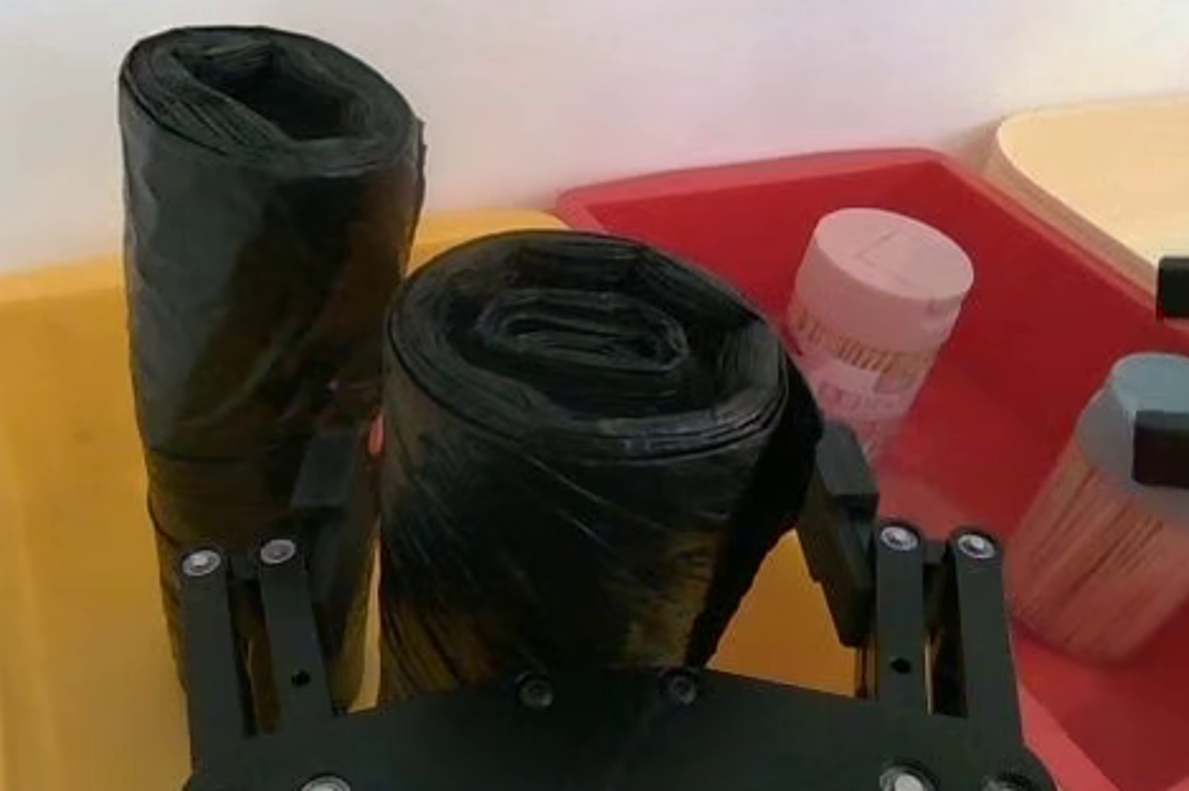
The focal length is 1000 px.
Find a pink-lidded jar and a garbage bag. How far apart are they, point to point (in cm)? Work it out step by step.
Pink-lidded jar: at (886, 282), depth ≈ 31.4 cm
Garbage bag: at (586, 485), depth ≈ 13.2 cm
Offset across the image ≈ 11.0 cm
Depth offset = 31.4 − 13.2 = 18.2 cm
Total distance = √(offset across the image² + depth offset²) = √(11.0² + 18.2²) = 21.3 cm
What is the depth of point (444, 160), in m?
0.31
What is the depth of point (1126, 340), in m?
0.35
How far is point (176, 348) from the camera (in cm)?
17.8
